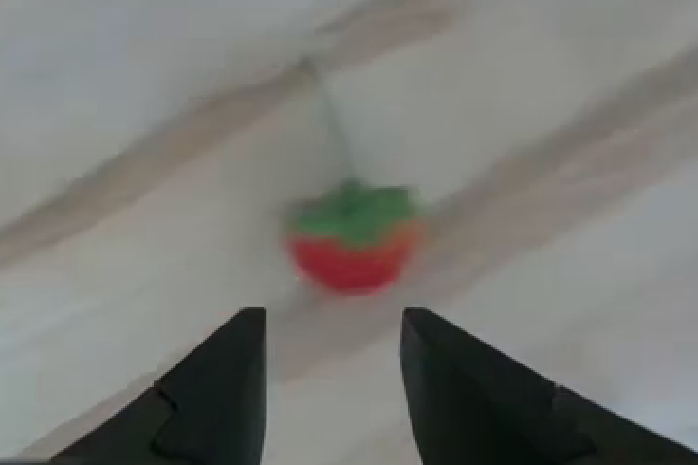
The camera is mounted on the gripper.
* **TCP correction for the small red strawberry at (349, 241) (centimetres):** 0.4 right, 0.7 up
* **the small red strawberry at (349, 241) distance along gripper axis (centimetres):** 3.2
